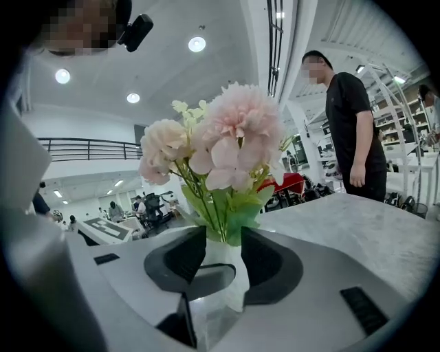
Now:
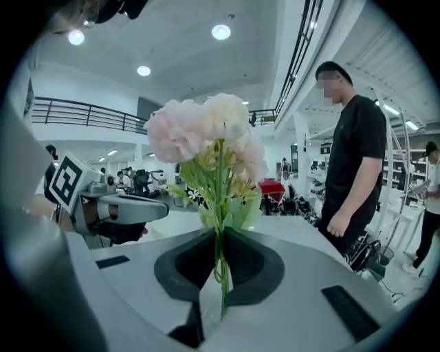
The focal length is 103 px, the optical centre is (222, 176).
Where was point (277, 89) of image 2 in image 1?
[263, 86]
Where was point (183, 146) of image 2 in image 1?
moved
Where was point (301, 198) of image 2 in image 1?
[318, 185]
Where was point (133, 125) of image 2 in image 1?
[133, 152]
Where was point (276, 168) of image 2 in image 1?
[282, 164]
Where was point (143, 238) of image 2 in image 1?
hidden
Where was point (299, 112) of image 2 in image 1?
[292, 101]
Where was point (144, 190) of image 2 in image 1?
[157, 213]
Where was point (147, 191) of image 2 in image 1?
[160, 214]
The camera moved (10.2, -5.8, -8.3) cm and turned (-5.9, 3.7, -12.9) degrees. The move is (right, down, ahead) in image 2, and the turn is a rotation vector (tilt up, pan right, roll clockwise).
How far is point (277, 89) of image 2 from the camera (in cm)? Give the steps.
Same point in image 1: (263, 86)
Lens distortion: too large to triangulate
Estimated depth ≈ 398.4 cm
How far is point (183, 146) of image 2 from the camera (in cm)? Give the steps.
Same point in image 1: it moved, so can't triangulate
Estimated depth ≈ 10.4 cm
